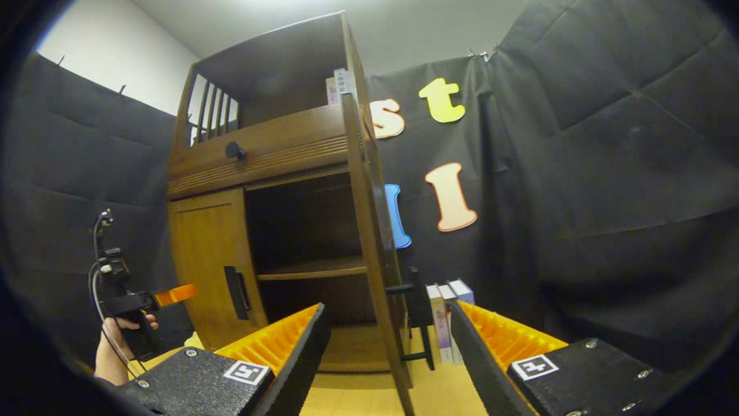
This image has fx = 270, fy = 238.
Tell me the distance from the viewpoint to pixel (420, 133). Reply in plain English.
Pixel (420, 133) sits about 0.974 metres away.

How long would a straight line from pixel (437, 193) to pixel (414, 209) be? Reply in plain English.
My estimate is 0.106 metres.

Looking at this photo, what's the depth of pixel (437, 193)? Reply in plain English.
The depth is 0.914 metres.

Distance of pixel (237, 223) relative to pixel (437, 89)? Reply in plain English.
That's roughly 0.982 metres.

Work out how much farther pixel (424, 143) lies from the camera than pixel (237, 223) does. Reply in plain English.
Close to 0.480 metres.

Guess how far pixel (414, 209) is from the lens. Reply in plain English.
About 0.922 metres from the camera.

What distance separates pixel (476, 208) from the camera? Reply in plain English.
Approximately 0.869 metres.

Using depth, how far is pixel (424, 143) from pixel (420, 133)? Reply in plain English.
About 0.056 metres apart.

